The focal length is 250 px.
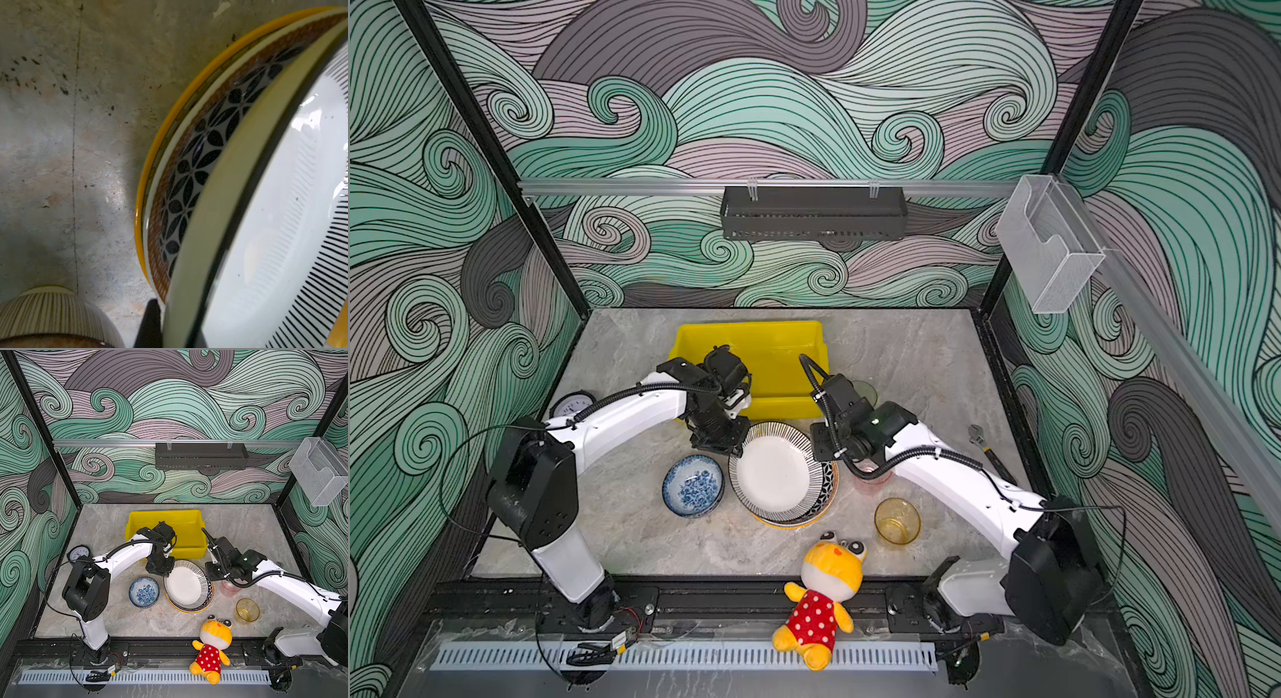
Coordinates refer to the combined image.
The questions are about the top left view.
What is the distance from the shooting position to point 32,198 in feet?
0.492

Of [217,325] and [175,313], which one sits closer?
[175,313]

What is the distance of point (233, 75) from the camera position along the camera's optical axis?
0.107 m

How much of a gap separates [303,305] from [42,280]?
0.184 m

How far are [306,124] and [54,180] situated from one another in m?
0.145

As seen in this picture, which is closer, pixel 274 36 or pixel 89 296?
pixel 274 36

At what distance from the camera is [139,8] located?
0.126m

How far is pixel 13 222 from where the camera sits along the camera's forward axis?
0.500 ft

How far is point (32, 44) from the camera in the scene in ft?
0.390

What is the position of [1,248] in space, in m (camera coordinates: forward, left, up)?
(0.157, 0.108, -0.043)

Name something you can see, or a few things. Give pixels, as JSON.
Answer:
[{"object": "geometric plate", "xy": [200, 152]}]

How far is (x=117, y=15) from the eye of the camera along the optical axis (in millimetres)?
125

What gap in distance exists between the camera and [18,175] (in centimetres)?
14.2

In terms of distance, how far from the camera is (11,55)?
118mm

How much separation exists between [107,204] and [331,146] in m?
0.144

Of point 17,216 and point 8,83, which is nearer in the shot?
point 8,83

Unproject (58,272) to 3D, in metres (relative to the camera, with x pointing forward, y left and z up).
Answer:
(0.177, 0.081, -0.064)

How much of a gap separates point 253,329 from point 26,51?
199 millimetres
